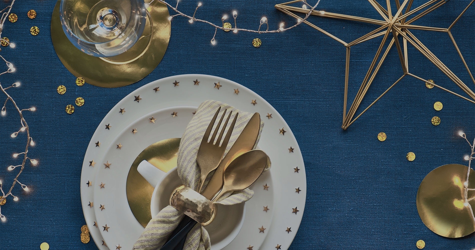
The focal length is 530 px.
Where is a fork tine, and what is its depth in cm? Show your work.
Location: (210, 127)
Edge pixels: (202, 143), (220, 106)
Span in pixels = √((220 - 202)² + (143 - 106)²) = 41 px
Actual span ≈ 4.8 cm
Distance from the camera = focal length × actual span / span in pixels = 530 × 4.8 / 41 = 62.0 cm
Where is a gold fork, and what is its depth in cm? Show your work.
Location: (212, 149)
Edge pixels: (197, 190), (226, 110)
Span in pixels = √((226 - 197)² + (190 - 110)²) = 85 px
Actual span ≈ 10.2 cm
Distance from the camera = focal length × actual span / span in pixels = 530 × 10.2 / 85 = 63.6 cm
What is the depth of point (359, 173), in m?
0.760
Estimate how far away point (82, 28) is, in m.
0.700
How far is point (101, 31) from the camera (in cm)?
71.2
